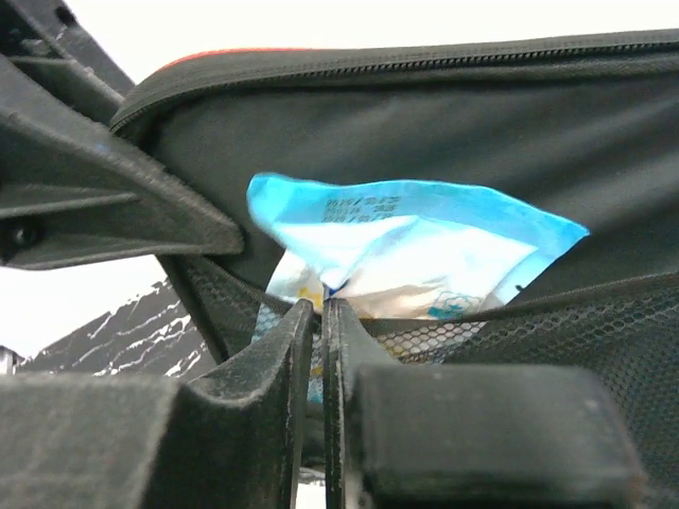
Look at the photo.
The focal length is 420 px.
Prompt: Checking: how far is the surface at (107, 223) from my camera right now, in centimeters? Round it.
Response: The surface at (107, 223) sits about 14cm away.

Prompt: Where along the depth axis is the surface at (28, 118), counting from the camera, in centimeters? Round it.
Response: Its depth is about 11cm.

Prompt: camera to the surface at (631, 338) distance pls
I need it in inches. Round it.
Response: Roughly 6in from the viewpoint.

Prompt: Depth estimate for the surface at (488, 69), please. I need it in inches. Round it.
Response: 4in.

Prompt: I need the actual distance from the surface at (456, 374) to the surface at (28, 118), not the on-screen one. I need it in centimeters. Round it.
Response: ~13cm

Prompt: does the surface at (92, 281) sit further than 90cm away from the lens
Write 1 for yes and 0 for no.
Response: 0

